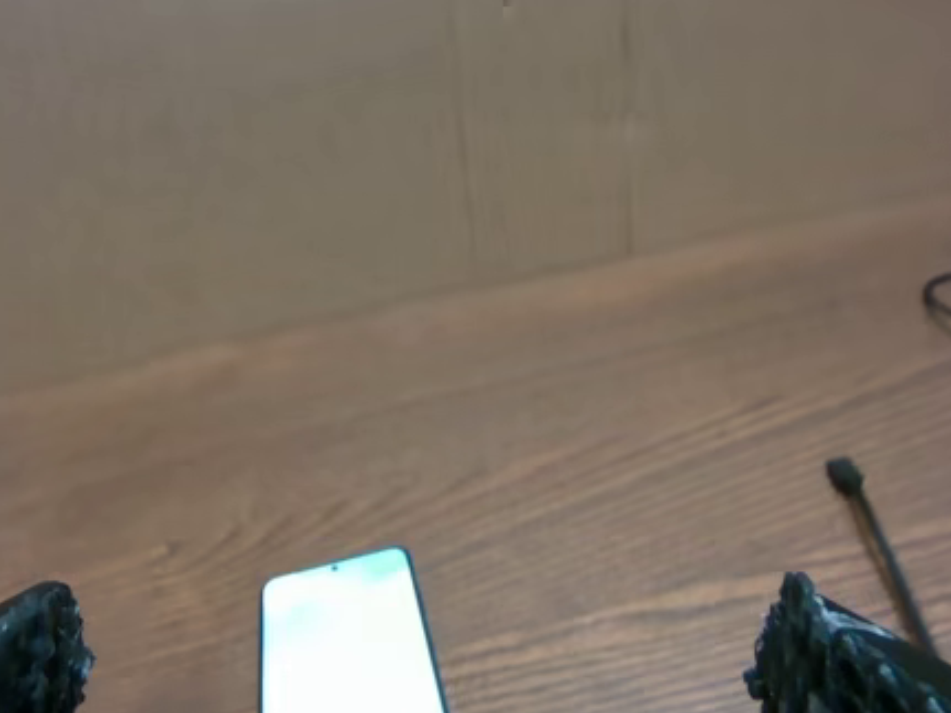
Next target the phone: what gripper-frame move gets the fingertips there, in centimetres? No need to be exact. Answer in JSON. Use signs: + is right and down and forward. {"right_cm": -3, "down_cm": 17, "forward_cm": 14}
